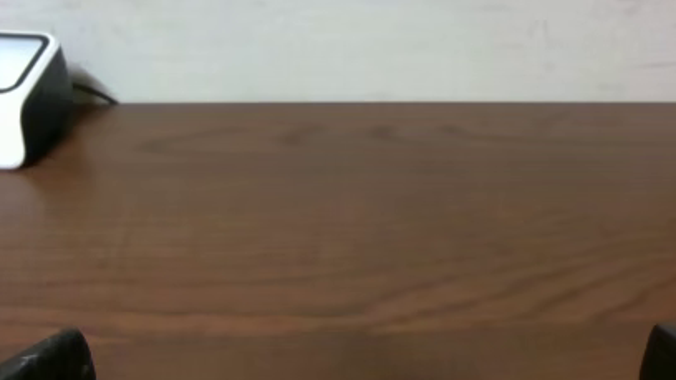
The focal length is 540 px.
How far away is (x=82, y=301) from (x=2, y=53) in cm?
28.0

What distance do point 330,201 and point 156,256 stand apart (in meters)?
0.138

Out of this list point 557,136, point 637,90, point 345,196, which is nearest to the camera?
point 345,196

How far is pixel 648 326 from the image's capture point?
32.4cm

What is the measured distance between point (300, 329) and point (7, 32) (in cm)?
45.7

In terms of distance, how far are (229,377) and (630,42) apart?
0.553m

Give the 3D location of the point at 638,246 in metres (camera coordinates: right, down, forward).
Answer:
(0.225, 0.042, 0.392)

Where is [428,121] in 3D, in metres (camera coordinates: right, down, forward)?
(0.096, -0.072, 0.566)

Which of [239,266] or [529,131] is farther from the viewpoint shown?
[529,131]

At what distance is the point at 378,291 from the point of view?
13.76 inches

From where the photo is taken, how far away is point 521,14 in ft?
1.849

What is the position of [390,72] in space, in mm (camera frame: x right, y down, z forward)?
(58, -130, 591)

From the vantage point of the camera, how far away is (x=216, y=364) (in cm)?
29.9

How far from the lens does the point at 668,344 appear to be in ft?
0.280

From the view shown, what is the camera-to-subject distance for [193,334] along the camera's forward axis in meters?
0.317

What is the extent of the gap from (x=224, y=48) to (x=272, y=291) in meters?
0.317

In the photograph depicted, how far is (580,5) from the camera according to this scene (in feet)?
1.844

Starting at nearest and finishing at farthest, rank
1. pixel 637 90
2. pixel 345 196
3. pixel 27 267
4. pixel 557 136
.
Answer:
pixel 27 267 < pixel 345 196 < pixel 557 136 < pixel 637 90

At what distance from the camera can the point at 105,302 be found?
0.339 meters

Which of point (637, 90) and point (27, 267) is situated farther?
point (637, 90)

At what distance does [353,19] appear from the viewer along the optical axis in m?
0.559

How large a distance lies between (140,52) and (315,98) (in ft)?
0.624
